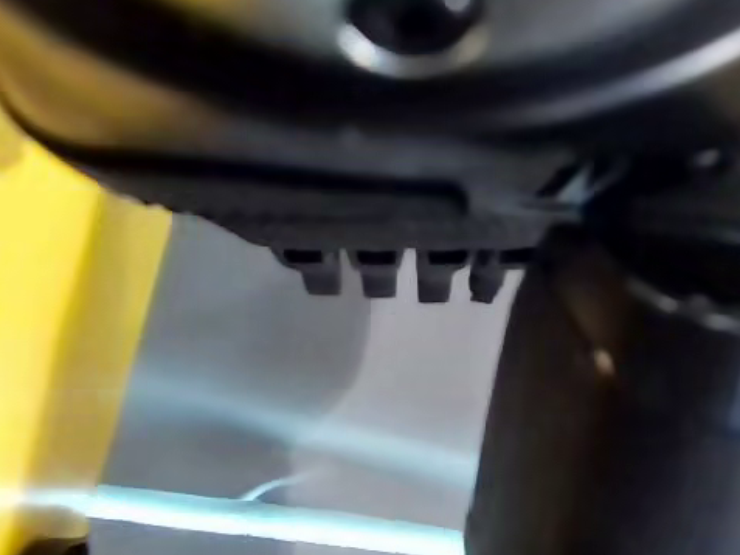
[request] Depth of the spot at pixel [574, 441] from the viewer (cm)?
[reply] 4.7
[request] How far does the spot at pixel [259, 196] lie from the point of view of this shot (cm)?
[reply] 6.2
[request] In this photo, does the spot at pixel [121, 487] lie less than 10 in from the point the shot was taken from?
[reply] yes
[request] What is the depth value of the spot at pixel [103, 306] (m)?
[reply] 0.125
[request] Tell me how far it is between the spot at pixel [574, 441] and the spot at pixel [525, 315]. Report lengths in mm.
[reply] 18
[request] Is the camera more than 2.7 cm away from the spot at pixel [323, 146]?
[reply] yes
